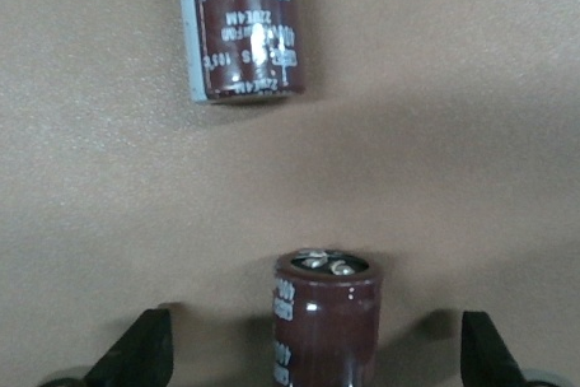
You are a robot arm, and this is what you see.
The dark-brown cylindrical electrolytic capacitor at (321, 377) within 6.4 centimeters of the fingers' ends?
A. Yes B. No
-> A. Yes
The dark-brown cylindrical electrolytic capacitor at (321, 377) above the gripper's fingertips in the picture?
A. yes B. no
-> B. no
